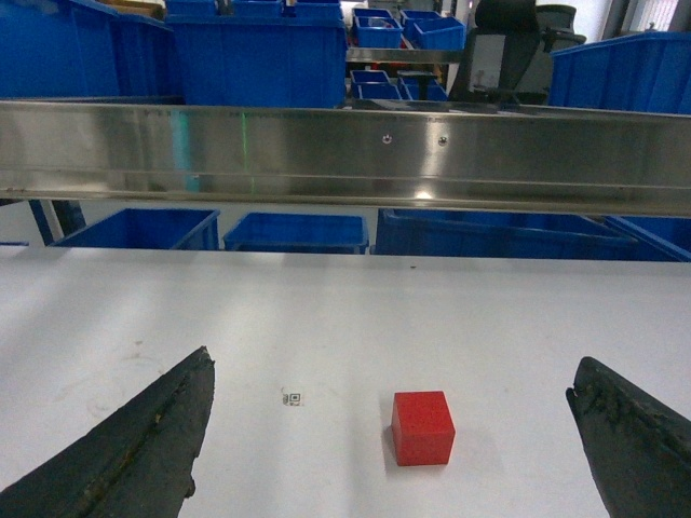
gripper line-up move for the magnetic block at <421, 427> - 0.033 meters right / 0.160 meters down
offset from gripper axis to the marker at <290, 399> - 0.062 meters left / 0.193 meters down
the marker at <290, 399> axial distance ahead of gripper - 0.170 meters
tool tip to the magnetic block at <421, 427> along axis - 0.117 meters
